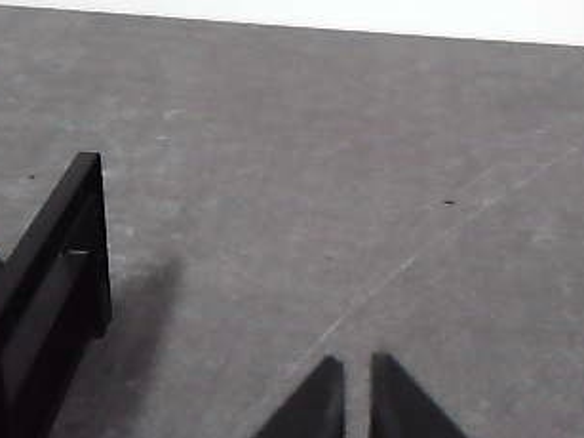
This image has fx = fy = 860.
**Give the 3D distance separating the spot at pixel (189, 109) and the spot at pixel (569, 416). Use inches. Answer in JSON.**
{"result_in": 12.8}

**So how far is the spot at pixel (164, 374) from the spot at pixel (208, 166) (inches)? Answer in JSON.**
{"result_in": 7.0}

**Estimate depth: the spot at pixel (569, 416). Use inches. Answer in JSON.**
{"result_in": 12.8}

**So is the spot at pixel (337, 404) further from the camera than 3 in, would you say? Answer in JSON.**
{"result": true}

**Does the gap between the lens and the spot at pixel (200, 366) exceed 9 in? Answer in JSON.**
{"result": true}

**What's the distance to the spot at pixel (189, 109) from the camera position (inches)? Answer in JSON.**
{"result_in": 22.0}

